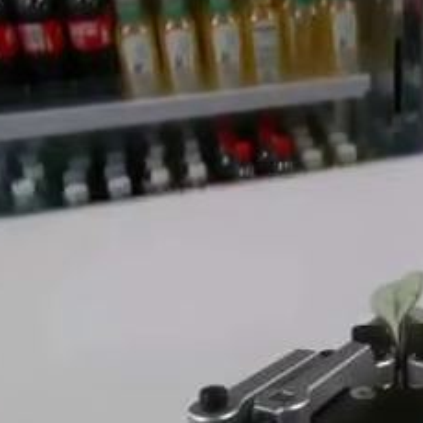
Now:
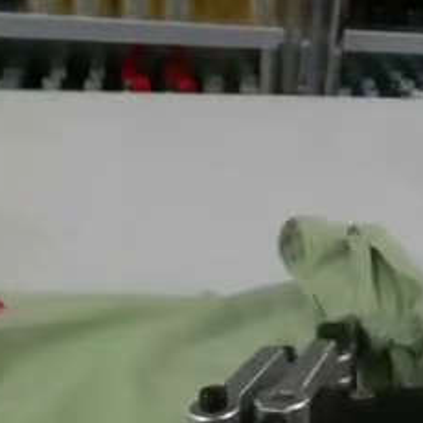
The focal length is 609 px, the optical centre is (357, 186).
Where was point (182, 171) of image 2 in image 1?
[389, 253]
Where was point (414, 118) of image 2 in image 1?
out of view
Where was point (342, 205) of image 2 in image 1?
out of view
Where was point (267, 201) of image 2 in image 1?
out of view
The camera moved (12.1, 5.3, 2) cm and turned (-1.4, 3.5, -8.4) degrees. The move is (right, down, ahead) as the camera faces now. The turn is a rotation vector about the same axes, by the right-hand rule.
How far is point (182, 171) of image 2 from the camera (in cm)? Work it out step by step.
Same point in image 1: (389, 253)
Lens distortion: small
With the camera's turn undone = (389, 253) rotated by (1.4, -3.5, 8.4) degrees = (343, 239)
Parallax in x = 343 - 182 = 161 px
Pixels from centre = 343 - 357 = -14 px
Depth = (focal length * move right - pixels from centre * move ahead) / parallax = (609 * 12.1 - (-14) * 2) / 161 = (7368.9 - (-28)) / 161 = 7396.9 / 161 = 45.9 cm
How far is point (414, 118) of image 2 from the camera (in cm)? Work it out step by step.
Same point in image 1: out of view, so can't triangulate
Depth by eye: about 61.6 cm
